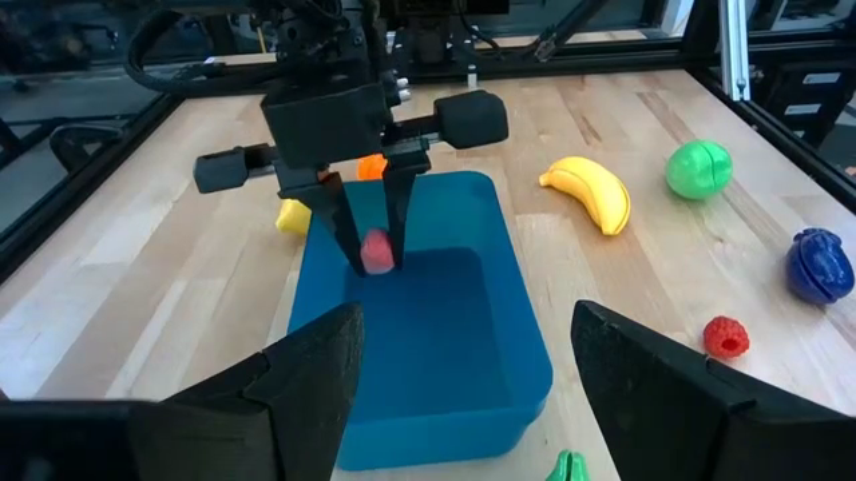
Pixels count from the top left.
[request] How much approach distance remains between the fingertips and the tupperware (centimeters)? Roughly is fine.
[reply] It's 16 cm.
[request] right of the claw: the pink raspberry?
[reply] nope
[request] Give the up/down error between the gripper's forward axis and the tupperware, measured in the wrist camera view. Give it in centimeters. Roughly is fine.
[reply] The tupperware is 10 cm down.
[request] Estimate the distance between the camera and the pink raspberry. Give it in centimeters. Roughly is fine.
[reply] About 29 cm.
